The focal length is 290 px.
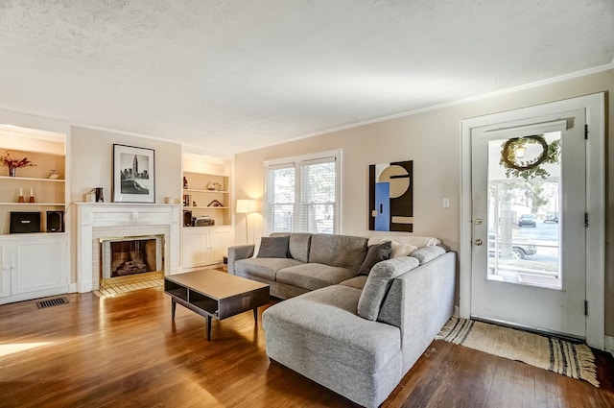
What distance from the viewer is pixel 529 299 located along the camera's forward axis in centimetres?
281

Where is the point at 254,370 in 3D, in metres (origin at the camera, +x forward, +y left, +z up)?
(2.17, 0.40, -1.27)

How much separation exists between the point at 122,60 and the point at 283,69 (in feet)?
4.39

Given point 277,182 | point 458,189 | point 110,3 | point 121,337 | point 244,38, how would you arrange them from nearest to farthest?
1. point 110,3
2. point 244,38
3. point 121,337
4. point 458,189
5. point 277,182

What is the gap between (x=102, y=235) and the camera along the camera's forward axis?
443 centimetres

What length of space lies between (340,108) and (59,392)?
3.59 metres

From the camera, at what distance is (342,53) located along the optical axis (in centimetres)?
227

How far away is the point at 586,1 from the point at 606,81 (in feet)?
4.13

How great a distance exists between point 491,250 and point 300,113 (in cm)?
273

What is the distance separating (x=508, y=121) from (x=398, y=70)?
1367 millimetres

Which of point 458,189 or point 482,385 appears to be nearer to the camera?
point 482,385

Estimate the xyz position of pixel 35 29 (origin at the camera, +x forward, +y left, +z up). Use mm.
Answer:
(1961, 1871, 1201)

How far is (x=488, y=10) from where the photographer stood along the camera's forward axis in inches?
69.2

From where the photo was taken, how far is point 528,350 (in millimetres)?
2465

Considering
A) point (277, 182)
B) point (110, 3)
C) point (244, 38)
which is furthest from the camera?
point (277, 182)

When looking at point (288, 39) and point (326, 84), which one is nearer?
point (288, 39)

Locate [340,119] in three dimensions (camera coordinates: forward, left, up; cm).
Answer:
(398, -46, 118)

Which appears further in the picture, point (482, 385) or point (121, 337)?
point (121, 337)

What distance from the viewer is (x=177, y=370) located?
218 centimetres

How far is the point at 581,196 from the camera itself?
8.45 feet

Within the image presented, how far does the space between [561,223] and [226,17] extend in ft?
10.9

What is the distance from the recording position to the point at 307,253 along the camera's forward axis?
166 inches

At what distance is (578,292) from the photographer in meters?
2.59
